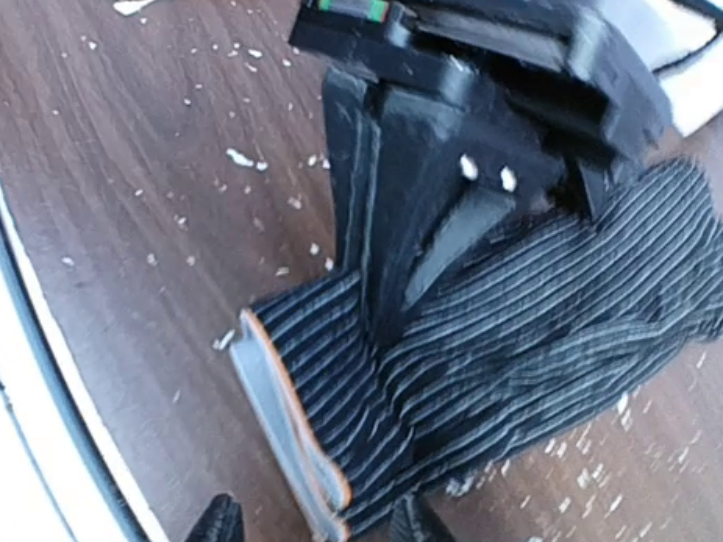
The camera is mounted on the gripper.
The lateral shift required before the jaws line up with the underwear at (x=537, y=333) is eighty millimetres right.
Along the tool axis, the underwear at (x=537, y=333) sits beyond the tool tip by eighty-six millimetres.
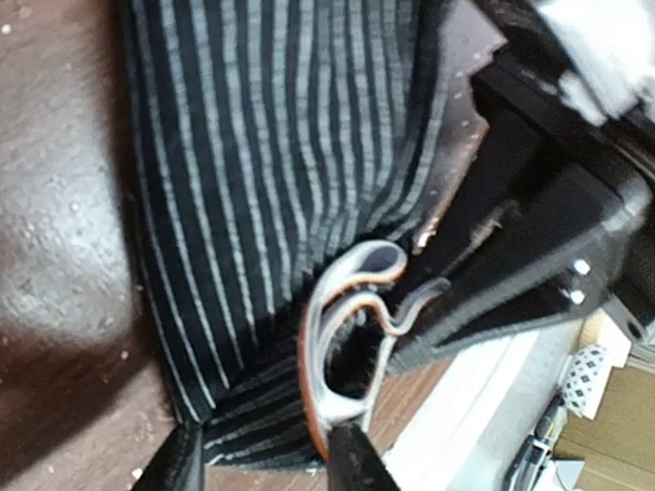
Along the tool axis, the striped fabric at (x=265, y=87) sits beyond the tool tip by thirty-six millimetres.
